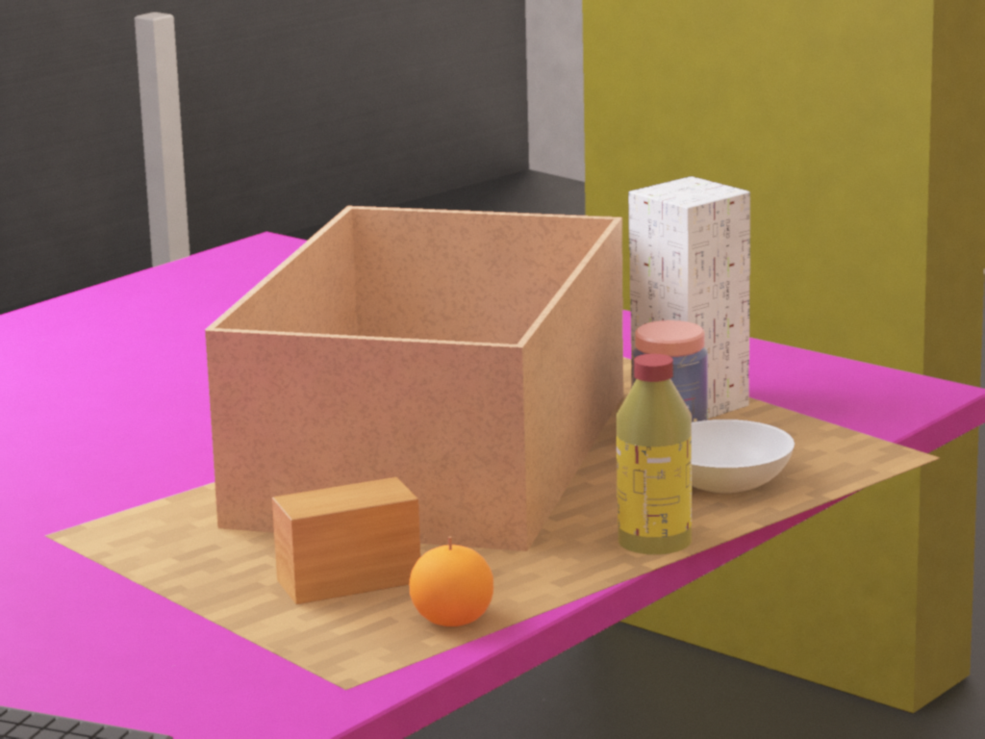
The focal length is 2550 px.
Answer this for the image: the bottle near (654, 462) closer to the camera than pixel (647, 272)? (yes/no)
yes
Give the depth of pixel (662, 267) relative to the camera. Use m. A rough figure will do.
around 2.3 metres
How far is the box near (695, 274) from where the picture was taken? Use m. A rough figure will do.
around 2.2 metres
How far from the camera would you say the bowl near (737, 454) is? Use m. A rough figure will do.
around 2.2 metres
